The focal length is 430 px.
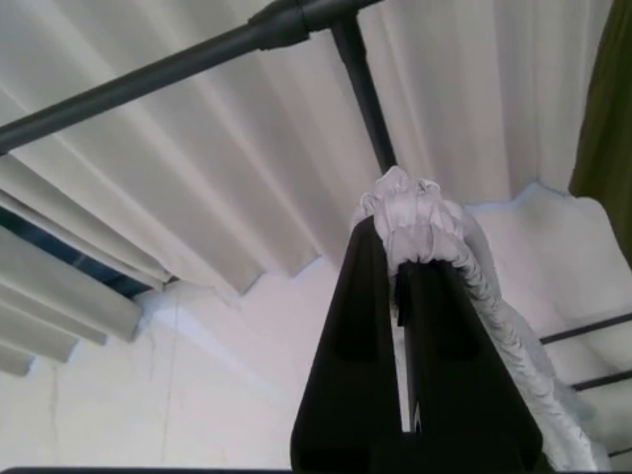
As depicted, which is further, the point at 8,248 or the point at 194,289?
the point at 194,289

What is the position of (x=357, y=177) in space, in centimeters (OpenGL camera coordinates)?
(13.1, 18.4, -131.8)

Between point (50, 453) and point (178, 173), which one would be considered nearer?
point (178, 173)

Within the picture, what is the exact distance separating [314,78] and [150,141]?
456 millimetres

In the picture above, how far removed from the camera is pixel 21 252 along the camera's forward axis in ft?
4.734

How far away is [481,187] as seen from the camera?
1427 millimetres

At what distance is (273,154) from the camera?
1.198 meters

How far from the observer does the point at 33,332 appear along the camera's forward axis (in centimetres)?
173.3

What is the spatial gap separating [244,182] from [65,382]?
3.825ft

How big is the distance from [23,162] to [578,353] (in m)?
1.548

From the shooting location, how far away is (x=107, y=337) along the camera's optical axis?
1.793 meters

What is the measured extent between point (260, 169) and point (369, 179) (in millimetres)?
331

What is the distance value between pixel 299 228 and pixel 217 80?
59.3 cm

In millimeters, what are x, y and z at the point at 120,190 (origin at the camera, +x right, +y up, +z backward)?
(-527, 127, -1206)

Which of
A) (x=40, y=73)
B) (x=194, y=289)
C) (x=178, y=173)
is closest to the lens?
(x=40, y=73)

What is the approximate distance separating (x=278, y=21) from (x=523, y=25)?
0.920 meters

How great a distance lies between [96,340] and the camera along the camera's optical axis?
177.6cm

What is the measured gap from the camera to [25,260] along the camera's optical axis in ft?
4.771

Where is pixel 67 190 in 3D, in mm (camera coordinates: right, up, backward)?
(-689, 130, -1249)

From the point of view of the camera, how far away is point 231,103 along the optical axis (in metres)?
1.060

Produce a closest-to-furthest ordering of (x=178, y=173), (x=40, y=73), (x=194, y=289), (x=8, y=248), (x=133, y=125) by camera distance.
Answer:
(x=40, y=73) < (x=133, y=125) < (x=178, y=173) < (x=8, y=248) < (x=194, y=289)

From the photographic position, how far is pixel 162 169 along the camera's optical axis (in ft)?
4.013

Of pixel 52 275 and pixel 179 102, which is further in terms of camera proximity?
pixel 52 275
